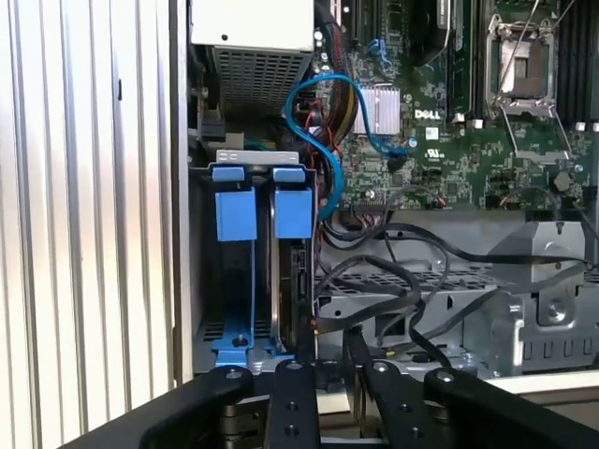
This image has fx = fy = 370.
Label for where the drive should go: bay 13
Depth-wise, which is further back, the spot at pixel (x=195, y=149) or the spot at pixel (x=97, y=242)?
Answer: the spot at pixel (x=97, y=242)
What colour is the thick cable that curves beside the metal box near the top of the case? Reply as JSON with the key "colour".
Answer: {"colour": "blue"}
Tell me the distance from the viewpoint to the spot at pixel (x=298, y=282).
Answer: 20.9 centimeters
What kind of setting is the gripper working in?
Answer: It is working over the inside of an open desktop computer case.
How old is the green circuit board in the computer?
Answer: The photo can't show how old the circuit board is, so I can't tell.
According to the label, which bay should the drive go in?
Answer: The drive should go in bay 13.
